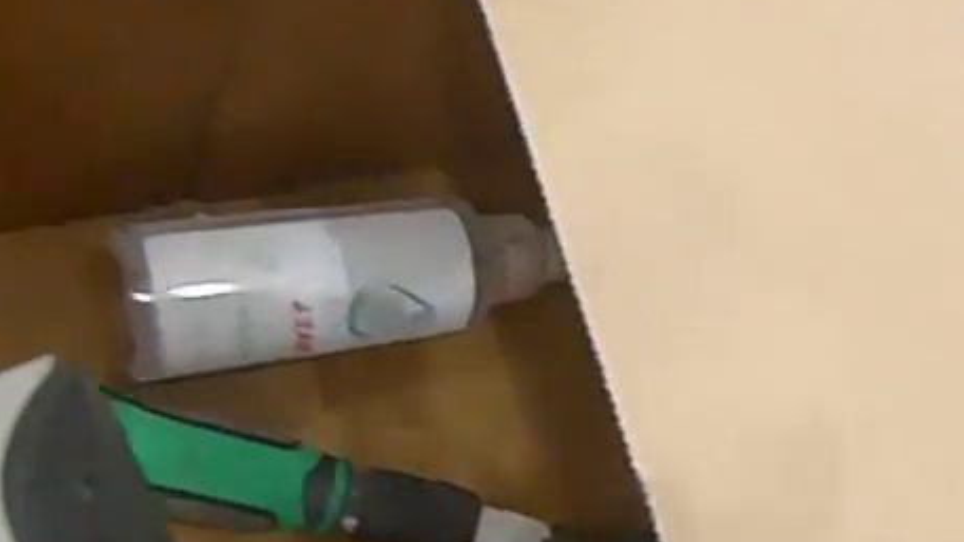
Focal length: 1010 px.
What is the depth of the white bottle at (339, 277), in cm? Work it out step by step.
Actual span ≈ 3.8 cm
Endpoints: (329, 206), (350, 346)
Span in the image = √((350 − 329)² + (346 − 206)²) = 142 px
Distance from the camera = focal length × actual span / span in the image = 1010 × 3.8 / 142 = 27.0 cm
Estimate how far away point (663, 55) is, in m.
0.204
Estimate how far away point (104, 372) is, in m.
0.271
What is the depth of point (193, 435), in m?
0.255
